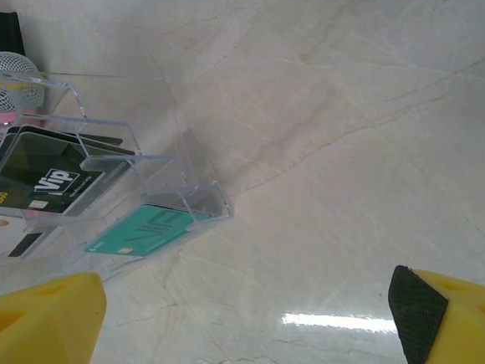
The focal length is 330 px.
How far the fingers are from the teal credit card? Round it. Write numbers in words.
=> Five inches.
